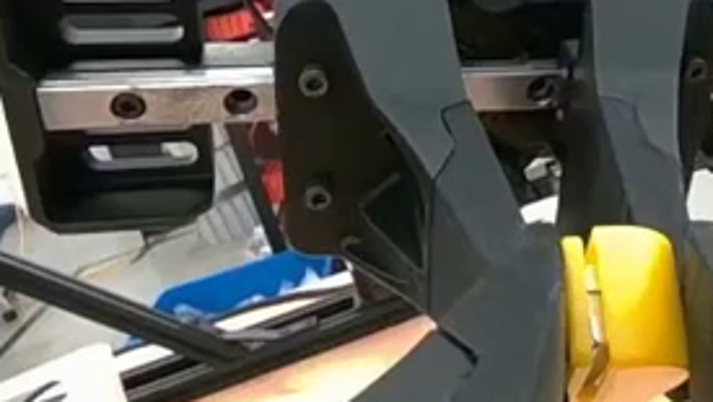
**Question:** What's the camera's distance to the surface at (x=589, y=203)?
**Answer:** 14.6 cm

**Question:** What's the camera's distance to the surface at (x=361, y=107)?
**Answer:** 15.4 cm

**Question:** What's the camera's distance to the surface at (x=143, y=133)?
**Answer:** 18.2 cm

